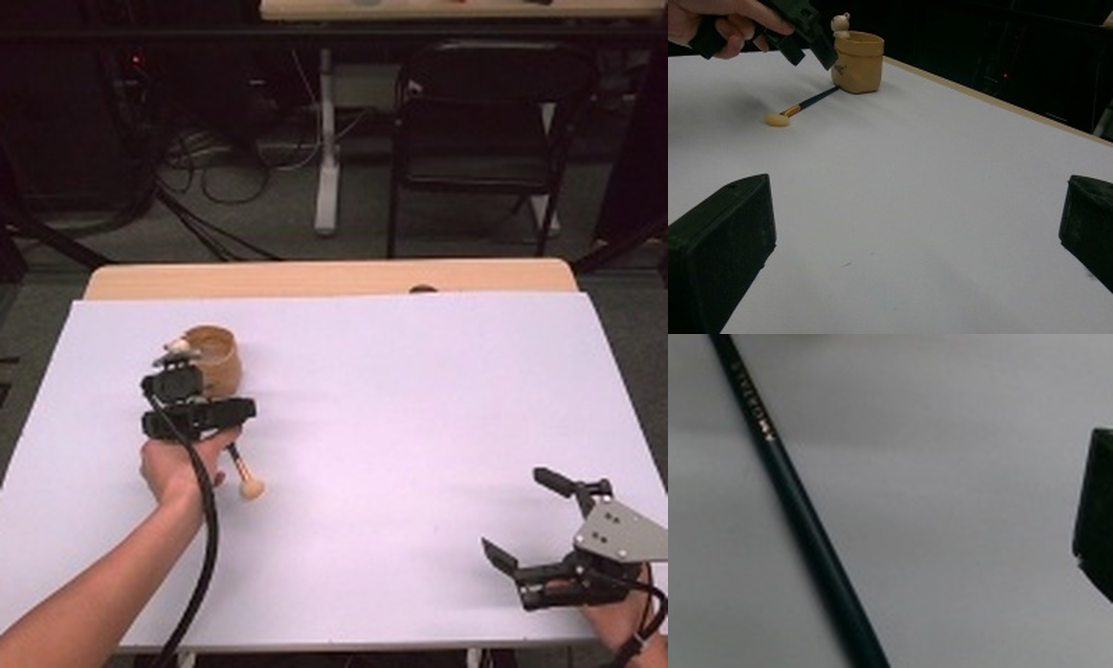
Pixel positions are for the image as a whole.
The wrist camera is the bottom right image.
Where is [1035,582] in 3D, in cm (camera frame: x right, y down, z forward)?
(3.7, 2.1, 16.2)

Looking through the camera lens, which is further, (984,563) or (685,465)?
(984,563)

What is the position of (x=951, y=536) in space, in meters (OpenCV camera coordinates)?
(0.015, 0.009, 0.157)

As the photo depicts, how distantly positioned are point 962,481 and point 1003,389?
1.25 inches

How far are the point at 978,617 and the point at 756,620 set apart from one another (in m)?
0.056

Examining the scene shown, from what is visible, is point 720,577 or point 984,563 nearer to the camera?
point 720,577

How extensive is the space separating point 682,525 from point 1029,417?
0.331 feet

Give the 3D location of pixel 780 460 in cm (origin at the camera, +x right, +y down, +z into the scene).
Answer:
(-2.7, -1.0, 14.3)

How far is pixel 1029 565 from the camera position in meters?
0.162

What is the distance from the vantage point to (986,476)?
164 mm

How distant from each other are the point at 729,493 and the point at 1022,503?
7.9cm

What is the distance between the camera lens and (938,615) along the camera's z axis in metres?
0.151

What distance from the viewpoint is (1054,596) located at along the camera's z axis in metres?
0.163

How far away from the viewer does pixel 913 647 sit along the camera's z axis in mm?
147

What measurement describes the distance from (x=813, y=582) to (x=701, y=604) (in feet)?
0.087

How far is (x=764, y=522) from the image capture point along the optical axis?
5.54 inches

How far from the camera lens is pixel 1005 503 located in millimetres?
164

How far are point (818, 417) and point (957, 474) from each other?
4.0cm

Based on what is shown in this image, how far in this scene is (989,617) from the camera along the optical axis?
15.5 cm

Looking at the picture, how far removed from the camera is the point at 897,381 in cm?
16.1
